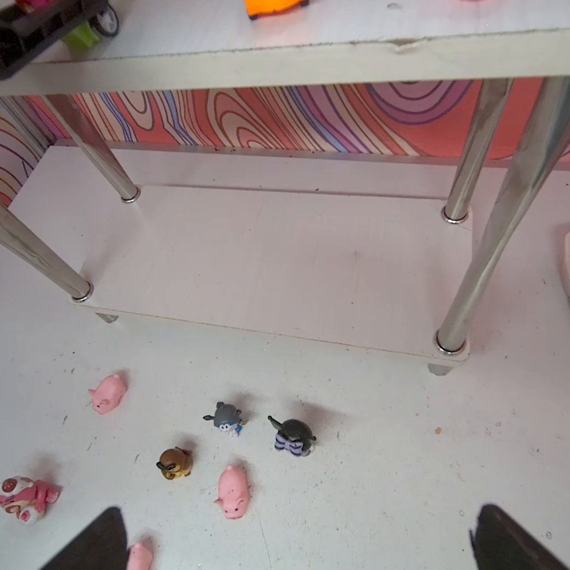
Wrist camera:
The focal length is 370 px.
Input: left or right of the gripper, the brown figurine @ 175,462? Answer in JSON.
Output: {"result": "left"}
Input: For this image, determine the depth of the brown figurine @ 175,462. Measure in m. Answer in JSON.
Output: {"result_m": 0.407}
